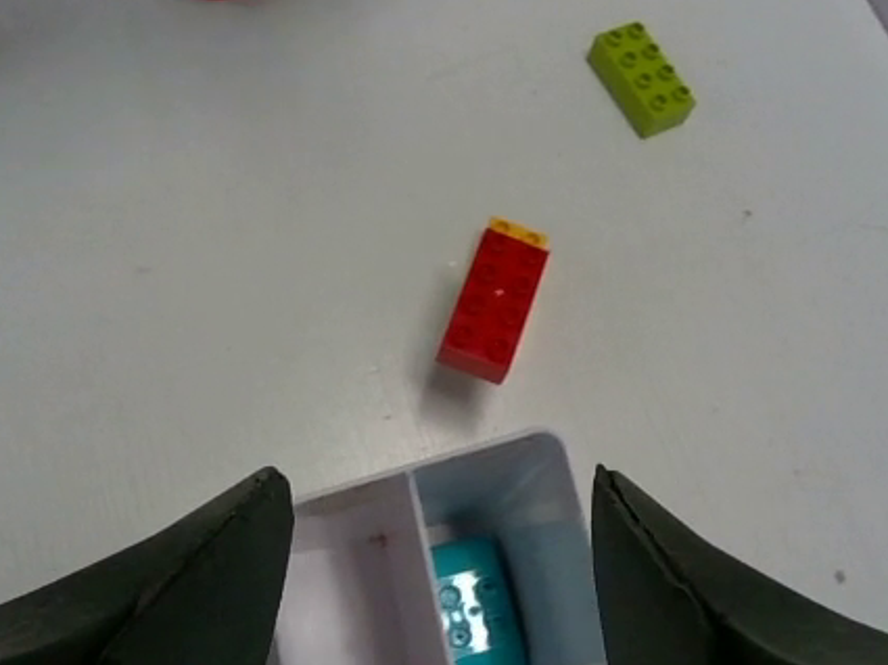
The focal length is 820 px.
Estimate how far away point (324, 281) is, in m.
0.411
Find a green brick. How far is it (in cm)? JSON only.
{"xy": [634, 72], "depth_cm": 46.8}
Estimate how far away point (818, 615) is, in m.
0.084
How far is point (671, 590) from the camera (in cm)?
9.3
